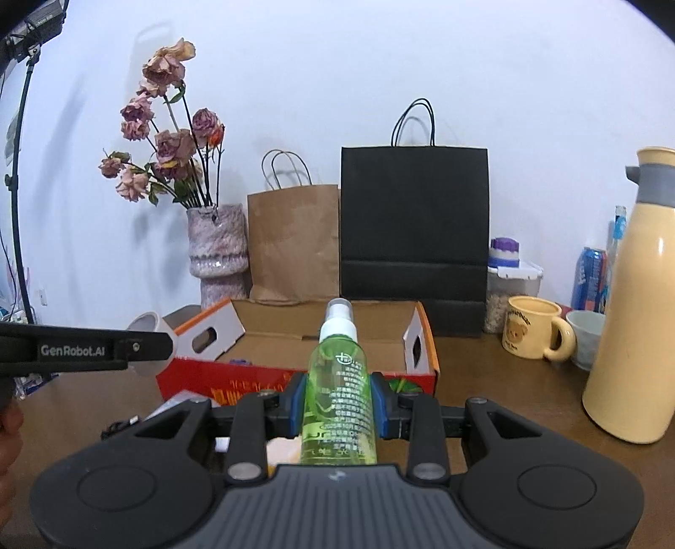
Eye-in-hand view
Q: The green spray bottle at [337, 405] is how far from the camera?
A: That's 0.115 meters.
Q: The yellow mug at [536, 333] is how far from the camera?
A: That's 0.421 meters.
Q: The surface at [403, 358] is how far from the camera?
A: That's 0.469 meters.
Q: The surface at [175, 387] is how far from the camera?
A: That's 0.344 meters.
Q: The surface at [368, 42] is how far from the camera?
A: That's 0.509 meters.
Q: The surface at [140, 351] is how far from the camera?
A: That's 0.144 meters.
